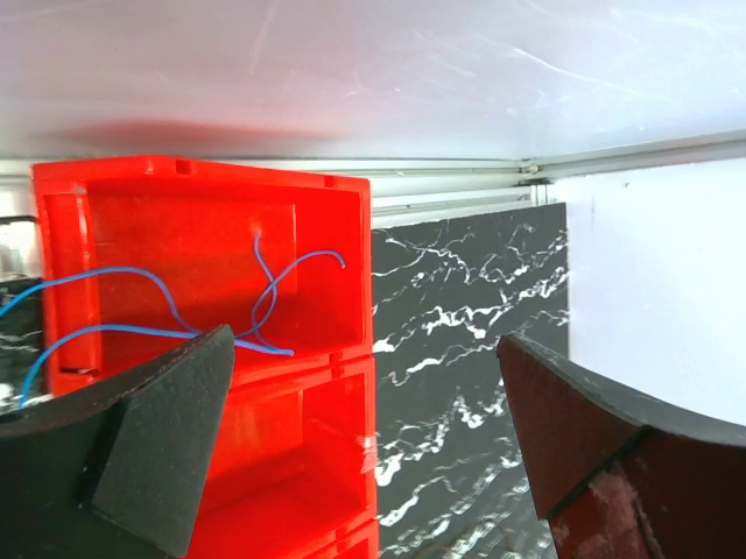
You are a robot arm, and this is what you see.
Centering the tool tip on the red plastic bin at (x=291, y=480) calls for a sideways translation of 6.3 centimetres left.
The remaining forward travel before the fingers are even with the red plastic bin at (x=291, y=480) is 2.9 centimetres.
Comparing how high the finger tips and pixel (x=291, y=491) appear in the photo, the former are higher.
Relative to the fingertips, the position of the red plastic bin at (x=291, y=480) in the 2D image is lower.
